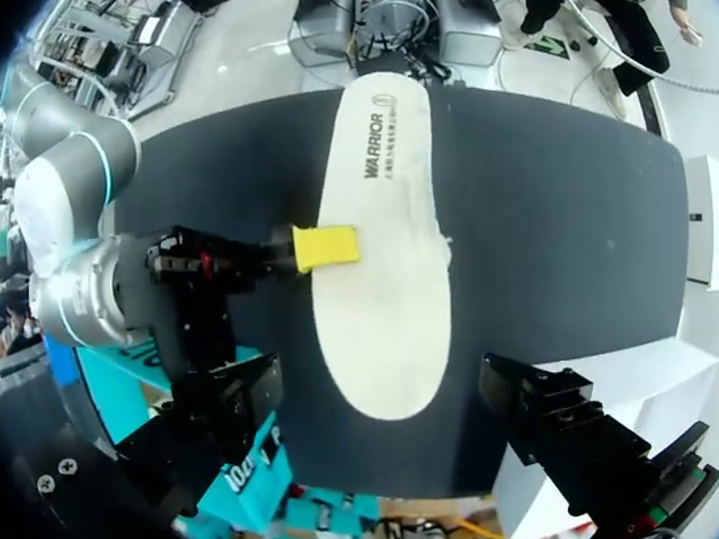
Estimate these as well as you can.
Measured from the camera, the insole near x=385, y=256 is 0.166 metres away.
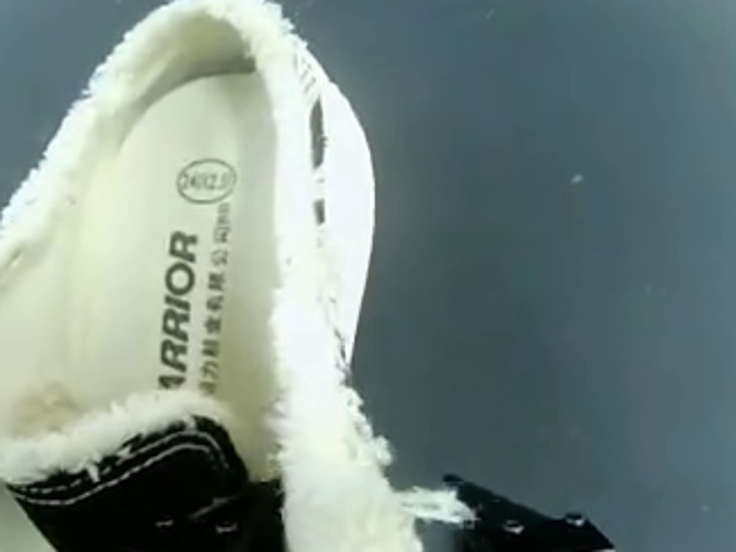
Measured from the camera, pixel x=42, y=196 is 0.085 metres away.
